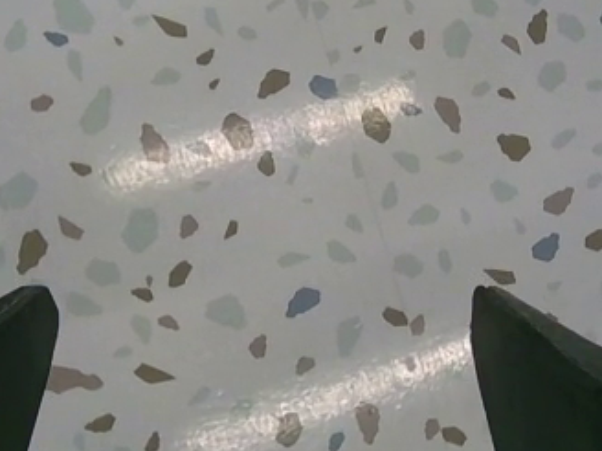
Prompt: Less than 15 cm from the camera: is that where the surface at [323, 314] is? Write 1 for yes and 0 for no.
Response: 0

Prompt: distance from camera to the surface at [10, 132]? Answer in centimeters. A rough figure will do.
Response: 32

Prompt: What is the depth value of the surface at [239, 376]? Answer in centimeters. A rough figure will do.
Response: 34

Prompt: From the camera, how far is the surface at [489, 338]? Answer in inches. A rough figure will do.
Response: 5

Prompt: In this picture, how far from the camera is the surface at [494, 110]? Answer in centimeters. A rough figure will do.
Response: 38

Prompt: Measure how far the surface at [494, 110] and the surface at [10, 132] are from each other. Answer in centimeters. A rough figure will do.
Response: 24

